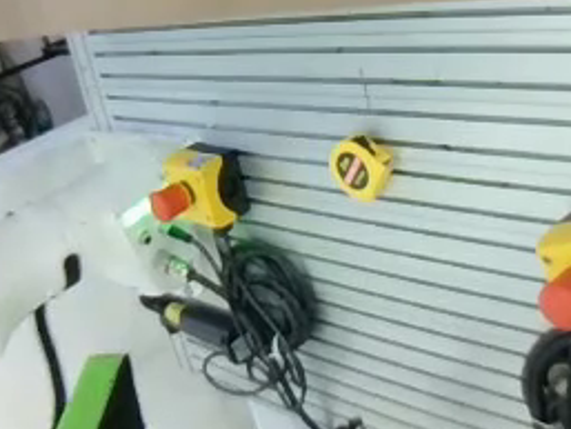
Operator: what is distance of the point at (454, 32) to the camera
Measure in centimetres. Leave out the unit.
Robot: 63.1
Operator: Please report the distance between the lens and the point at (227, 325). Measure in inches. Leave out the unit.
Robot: 41.8
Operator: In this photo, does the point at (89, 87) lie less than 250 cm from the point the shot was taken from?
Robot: yes
